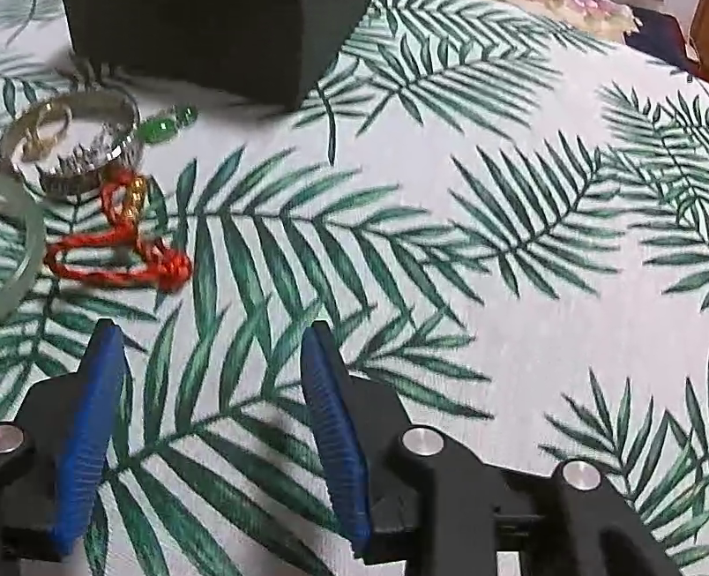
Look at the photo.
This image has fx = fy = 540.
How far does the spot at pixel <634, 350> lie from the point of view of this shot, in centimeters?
17.4
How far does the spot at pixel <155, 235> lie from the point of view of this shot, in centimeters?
17.3
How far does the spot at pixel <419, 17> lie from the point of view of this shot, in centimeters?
30.4
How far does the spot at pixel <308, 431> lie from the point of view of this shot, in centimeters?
14.2
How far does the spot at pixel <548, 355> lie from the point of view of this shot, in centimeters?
16.8
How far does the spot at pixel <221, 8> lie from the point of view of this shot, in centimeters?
19.2
